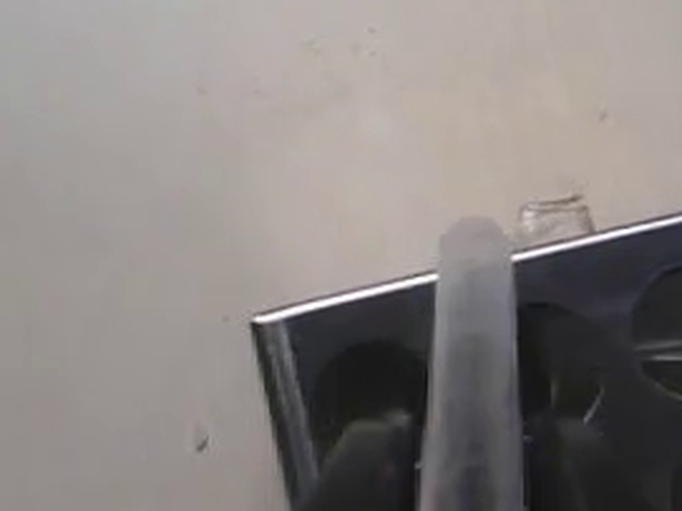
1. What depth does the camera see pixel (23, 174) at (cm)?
28.0 centimeters
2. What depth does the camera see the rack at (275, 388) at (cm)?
18.8 centimeters
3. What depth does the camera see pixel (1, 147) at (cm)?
28.1 centimeters
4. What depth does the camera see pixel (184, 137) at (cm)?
28.0 centimeters
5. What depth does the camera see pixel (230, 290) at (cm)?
27.6 centimeters
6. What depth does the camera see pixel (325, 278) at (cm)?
27.6 centimeters
